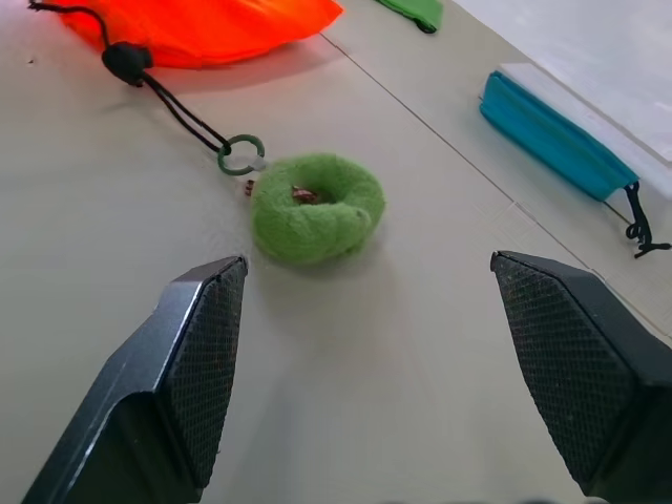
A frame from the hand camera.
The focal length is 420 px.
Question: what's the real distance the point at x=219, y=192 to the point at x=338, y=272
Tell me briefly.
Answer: Around 68 millimetres, point to point.

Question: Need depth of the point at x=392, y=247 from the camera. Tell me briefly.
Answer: Roughly 214 millimetres from the viewpoint.

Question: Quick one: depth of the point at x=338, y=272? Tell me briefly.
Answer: Estimated at 189 millimetres.

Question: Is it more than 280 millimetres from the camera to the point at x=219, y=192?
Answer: no

